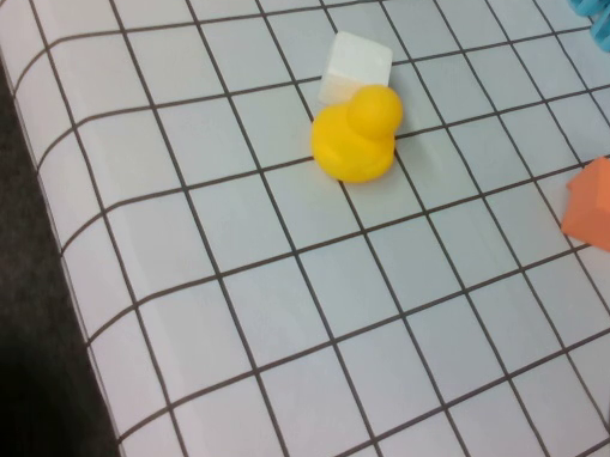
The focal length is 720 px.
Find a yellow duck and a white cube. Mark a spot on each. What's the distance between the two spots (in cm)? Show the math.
Yellow duck: pixel (352, 132), depth ≈ 38.2 cm
White cube: pixel (357, 60), depth ≈ 40.4 cm
Offset in the image plane ≈ 4.2 cm
Depth offset = 40.4 - 38.2 = 2.2 cm
Straight-line distance = sqrt(offset in the image plane^2 + depth offset^2) = sqrt(4.2^2 + 2.2^2) = 4.7 cm
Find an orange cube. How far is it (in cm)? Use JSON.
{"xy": [608, 214], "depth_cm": 40.3}
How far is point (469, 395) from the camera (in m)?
0.364
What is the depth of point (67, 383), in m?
0.766
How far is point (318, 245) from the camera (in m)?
0.371
